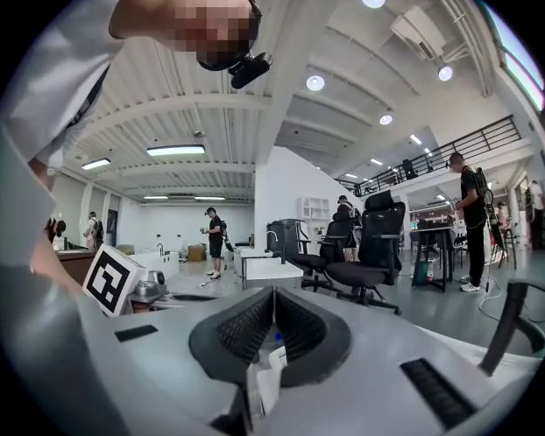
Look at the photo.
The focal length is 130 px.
- the spot at <213, 186> depth from viewpoint: 4.4 m
- distance from camera to the spot at <202, 189>: 4.3 m
- distance between the spot at <281, 214> and the spot at <174, 213>: 4.4 m
